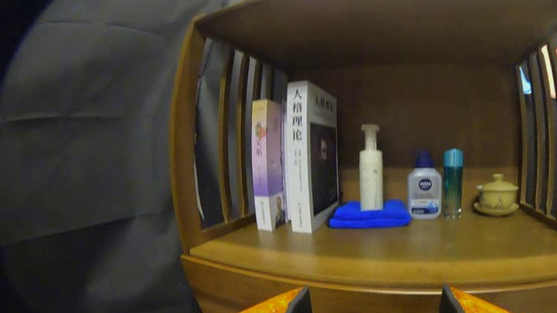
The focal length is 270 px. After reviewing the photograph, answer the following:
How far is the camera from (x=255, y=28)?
1.284ft

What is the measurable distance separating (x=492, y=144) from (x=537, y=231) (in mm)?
252

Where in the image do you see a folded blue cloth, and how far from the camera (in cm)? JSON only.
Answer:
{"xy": [370, 214], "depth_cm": 39.5}

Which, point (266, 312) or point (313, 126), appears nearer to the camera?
point (266, 312)

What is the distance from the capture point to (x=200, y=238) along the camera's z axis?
1.213 feet

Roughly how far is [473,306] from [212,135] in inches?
36.10

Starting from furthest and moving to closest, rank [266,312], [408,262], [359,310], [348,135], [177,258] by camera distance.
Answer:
[177,258] > [348,135] > [408,262] > [359,310] > [266,312]

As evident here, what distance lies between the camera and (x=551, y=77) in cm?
25.4

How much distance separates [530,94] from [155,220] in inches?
41.82

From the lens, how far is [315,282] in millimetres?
246

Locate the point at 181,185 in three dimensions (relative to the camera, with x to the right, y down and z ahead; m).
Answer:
(-0.137, 0.039, 0.353)

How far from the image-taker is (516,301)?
13.9 centimetres

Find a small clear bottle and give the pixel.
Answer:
[424,189]

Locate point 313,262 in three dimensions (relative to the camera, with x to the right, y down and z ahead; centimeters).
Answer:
(3.3, 13.5, 28.2)

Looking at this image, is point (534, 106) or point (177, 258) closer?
point (534, 106)

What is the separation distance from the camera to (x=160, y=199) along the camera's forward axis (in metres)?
0.820

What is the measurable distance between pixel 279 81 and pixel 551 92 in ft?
1.795

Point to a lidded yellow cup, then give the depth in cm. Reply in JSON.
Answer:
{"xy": [497, 195], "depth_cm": 33.7}

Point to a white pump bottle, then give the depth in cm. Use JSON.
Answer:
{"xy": [370, 168], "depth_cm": 44.9}

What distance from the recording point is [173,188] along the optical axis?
0.349 meters

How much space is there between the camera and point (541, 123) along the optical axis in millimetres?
296
